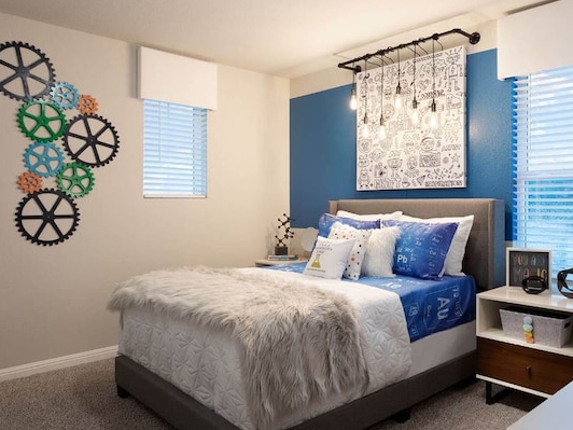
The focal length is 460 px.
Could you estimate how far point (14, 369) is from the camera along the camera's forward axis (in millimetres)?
3381

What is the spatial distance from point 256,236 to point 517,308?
8.49 feet

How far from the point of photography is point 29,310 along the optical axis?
3.45 meters

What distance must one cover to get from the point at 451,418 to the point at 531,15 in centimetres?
258

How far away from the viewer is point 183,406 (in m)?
2.27

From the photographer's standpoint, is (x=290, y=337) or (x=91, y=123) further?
(x=91, y=123)

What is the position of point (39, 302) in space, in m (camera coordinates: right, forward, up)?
(-1.81, 3.48, -0.64)

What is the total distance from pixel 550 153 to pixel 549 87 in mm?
441

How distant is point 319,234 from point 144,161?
1.62 meters

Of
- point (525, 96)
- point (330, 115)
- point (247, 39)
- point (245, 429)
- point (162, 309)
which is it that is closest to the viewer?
point (245, 429)

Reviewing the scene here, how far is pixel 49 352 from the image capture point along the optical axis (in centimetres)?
354

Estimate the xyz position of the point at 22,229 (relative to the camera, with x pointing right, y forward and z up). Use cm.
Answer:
(-189, 339, -10)

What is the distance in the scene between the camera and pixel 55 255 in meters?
3.54

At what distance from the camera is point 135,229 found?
3910mm

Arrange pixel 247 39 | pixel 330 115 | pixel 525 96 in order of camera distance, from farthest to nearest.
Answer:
pixel 330 115
pixel 247 39
pixel 525 96

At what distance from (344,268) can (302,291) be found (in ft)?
2.34

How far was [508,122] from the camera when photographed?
3176mm

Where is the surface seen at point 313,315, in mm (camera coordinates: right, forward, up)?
(126, 2103, -454)

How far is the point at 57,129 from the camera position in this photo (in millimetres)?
3522

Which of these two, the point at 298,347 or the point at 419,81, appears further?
the point at 419,81

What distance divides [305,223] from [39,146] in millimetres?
2470

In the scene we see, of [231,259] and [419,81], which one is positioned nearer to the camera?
[419,81]

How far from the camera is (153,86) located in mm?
3898
